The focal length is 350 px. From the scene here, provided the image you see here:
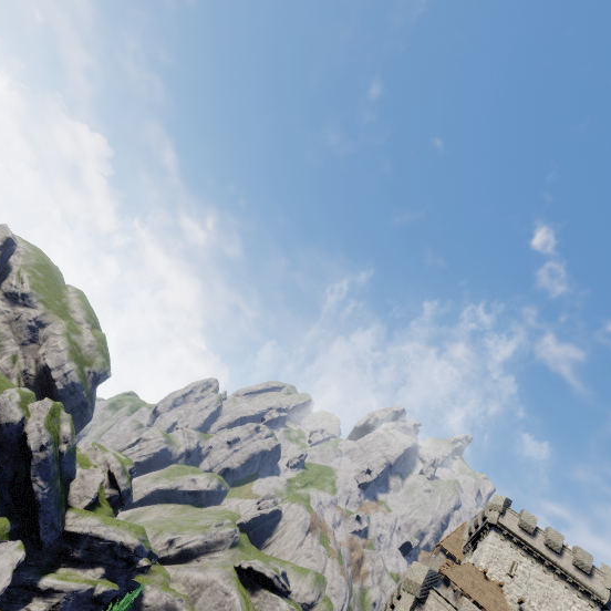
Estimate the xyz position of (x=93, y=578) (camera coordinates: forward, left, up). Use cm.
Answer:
(4545, 2592, -3361)

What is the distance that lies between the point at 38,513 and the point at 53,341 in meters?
34.2

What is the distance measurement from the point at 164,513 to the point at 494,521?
70269mm

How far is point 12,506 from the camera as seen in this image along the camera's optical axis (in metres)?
43.8

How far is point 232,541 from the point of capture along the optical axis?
7229cm

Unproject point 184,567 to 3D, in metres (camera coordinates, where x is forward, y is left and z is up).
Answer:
(60.87, 20.00, -43.75)

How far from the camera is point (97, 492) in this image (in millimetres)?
53722

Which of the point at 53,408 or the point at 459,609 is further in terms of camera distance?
the point at 53,408

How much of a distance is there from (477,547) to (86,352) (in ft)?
244

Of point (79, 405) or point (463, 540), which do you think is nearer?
point (463, 540)

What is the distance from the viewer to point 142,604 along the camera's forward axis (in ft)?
167

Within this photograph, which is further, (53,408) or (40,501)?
(53,408)

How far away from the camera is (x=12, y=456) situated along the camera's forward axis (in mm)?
43934

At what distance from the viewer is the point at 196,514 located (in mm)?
80718

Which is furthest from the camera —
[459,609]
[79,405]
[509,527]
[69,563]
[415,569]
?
[79,405]

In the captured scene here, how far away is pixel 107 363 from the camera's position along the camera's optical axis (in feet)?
259

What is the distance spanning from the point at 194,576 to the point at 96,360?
43689mm

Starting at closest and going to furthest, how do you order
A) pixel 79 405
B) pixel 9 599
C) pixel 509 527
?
pixel 509 527 < pixel 9 599 < pixel 79 405

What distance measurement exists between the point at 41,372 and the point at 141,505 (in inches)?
1442

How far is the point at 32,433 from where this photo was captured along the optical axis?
145 feet

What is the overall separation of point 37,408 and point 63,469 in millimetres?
8459

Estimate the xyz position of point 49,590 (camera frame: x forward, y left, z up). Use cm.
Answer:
(4270, 2928, -3277)

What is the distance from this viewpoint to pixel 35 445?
143ft
